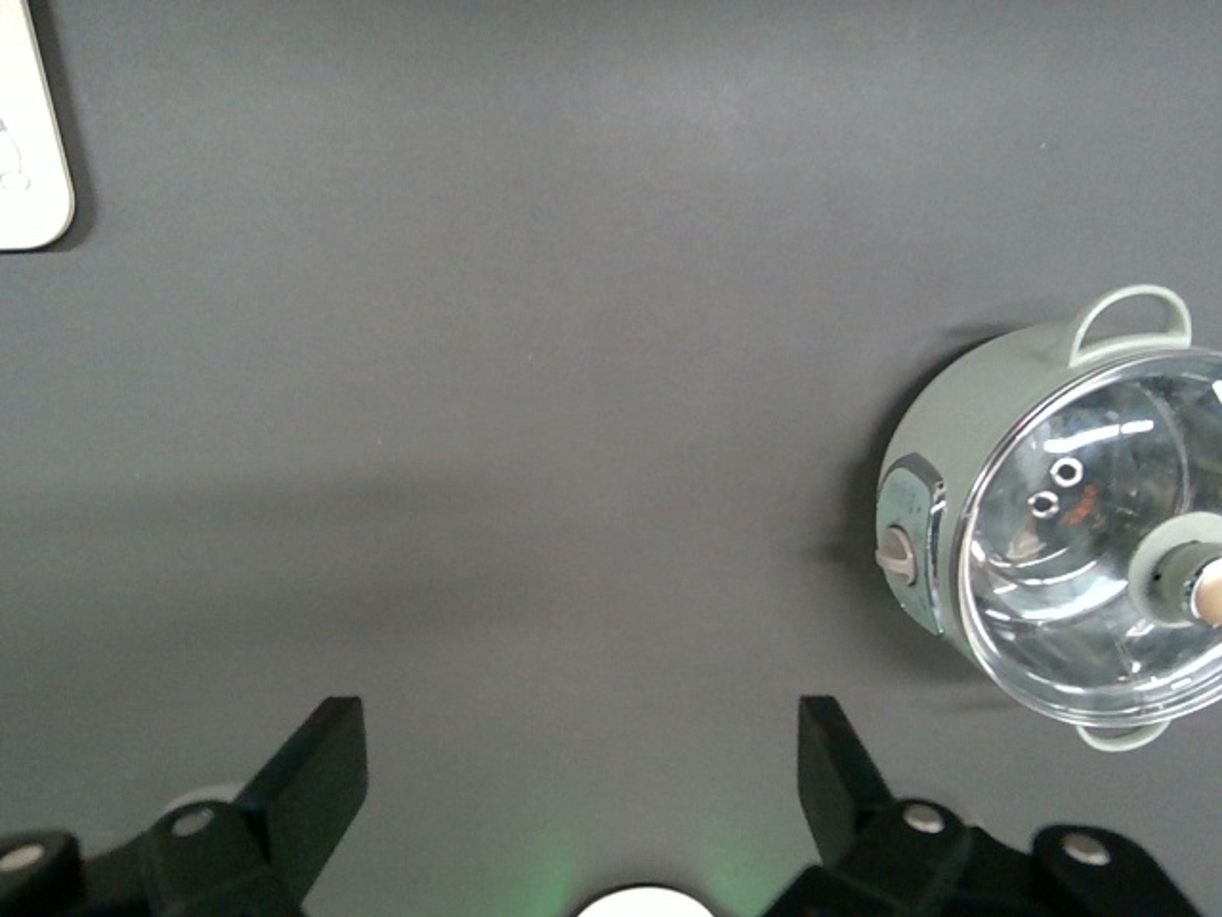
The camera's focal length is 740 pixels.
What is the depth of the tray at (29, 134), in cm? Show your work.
Physical size ≈ 12.1 cm
Edge pixels: (38, 46), (38, 249)
Size in the image = 249 - 46 = 203 px
Distance from the camera = focal length · physical size / size in the image = 740 · 12.1 / 203 = 44.1 cm
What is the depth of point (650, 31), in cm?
46.8
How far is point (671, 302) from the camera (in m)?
0.515
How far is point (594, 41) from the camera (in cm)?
46.8
